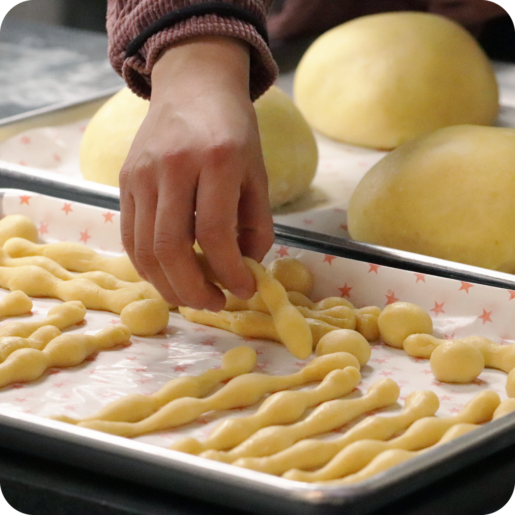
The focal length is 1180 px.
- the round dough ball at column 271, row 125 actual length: 17.5 cm
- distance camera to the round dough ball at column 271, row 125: 88.9 cm
